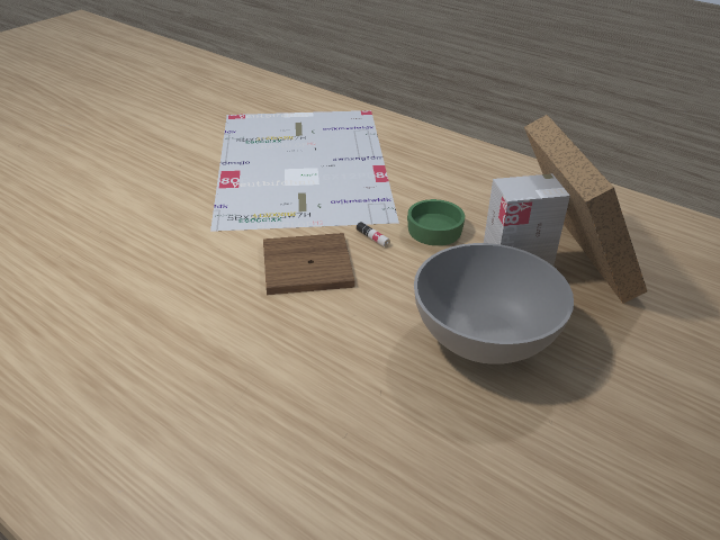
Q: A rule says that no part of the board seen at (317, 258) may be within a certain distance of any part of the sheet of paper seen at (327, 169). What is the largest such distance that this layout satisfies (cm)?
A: 2.7
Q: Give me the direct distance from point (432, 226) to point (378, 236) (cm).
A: 6.6
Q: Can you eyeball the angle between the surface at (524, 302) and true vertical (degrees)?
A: 42
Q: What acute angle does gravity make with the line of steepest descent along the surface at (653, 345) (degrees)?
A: 90
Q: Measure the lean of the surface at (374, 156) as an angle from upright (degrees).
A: 90
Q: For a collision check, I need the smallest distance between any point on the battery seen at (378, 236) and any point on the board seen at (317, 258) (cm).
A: 2.0
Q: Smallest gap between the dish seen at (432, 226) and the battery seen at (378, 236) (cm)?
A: 2.8
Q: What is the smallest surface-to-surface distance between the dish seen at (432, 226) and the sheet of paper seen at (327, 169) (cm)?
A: 1.2
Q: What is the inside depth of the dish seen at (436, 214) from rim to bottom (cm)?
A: 1.6
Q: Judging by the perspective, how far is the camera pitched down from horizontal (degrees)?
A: 38
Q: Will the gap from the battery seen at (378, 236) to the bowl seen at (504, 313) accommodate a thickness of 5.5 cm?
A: Yes.
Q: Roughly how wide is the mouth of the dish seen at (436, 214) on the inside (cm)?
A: 5.5
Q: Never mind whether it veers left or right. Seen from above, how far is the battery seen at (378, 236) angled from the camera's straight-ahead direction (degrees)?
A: 43
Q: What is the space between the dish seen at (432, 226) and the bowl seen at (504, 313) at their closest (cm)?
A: 7.8
